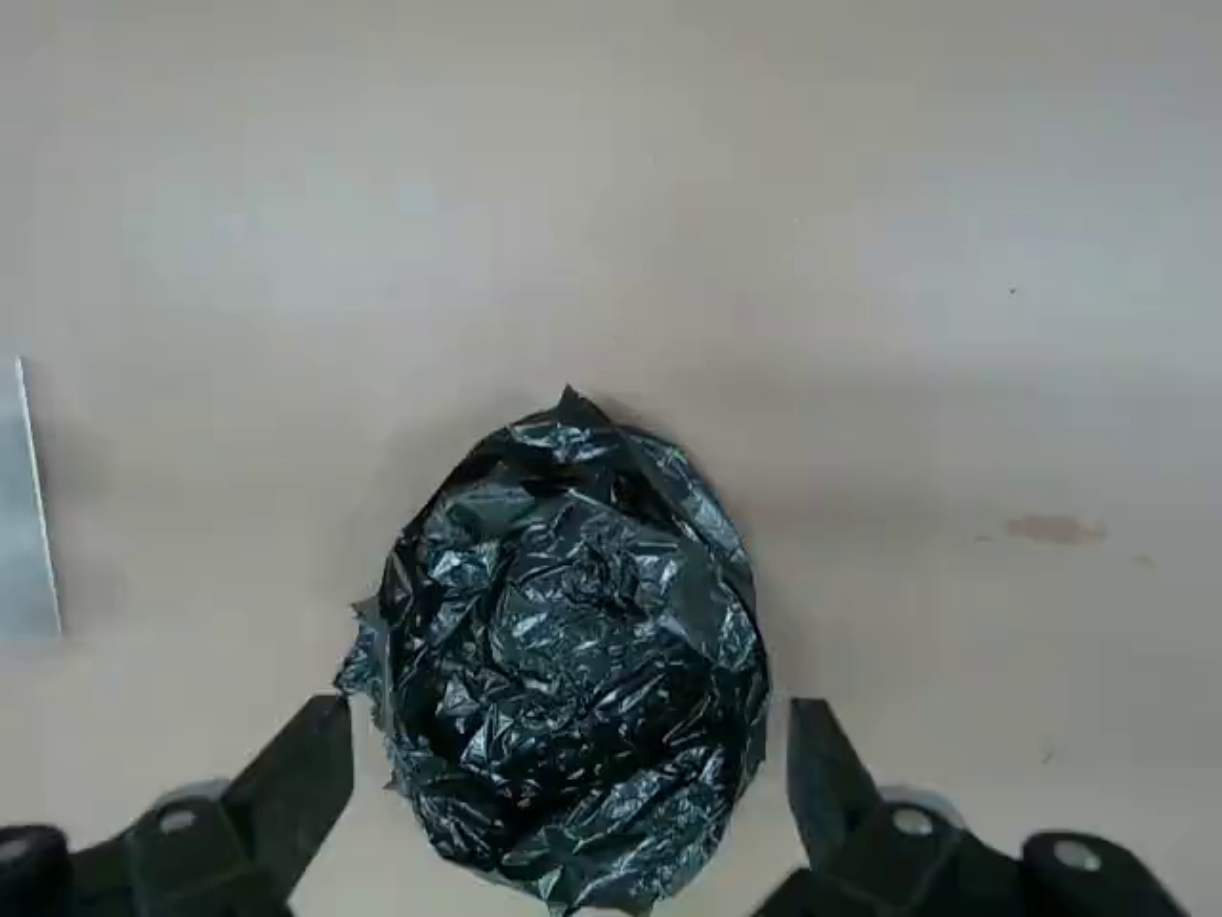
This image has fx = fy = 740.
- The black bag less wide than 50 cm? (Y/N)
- Y
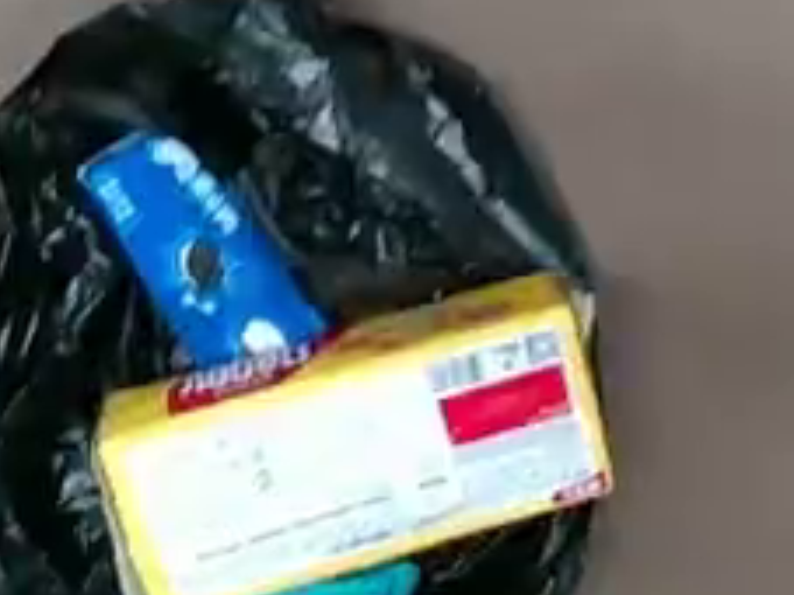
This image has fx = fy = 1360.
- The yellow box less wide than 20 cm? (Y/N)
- Y
